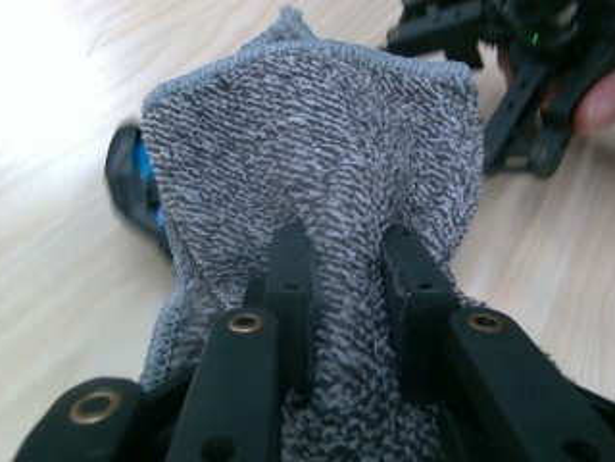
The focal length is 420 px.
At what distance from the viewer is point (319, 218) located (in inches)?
3.48

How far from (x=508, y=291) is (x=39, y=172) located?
0.772ft

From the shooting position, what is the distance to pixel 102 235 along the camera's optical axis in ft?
0.620

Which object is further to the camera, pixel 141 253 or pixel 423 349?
pixel 141 253

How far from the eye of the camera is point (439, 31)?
21.0 centimetres

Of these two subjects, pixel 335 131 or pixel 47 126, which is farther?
pixel 47 126

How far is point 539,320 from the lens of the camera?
0.194m

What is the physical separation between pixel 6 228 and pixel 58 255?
2.9 cm

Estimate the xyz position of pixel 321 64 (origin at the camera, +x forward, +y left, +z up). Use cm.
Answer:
(9.5, -0.3, 3.8)

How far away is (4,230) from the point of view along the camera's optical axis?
0.605 ft

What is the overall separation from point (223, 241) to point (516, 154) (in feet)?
0.478

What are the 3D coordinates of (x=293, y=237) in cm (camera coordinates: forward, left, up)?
(8.6, 0.3, -0.1)

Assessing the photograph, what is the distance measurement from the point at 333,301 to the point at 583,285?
182mm

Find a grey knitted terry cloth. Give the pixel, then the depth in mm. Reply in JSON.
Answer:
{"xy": [318, 153], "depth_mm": 92}

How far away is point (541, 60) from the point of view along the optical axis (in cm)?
18.3

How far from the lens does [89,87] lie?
0.778 ft

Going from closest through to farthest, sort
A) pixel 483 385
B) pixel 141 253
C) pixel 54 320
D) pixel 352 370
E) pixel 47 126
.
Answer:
1. pixel 483 385
2. pixel 352 370
3. pixel 54 320
4. pixel 141 253
5. pixel 47 126

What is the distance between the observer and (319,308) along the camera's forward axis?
8.2cm
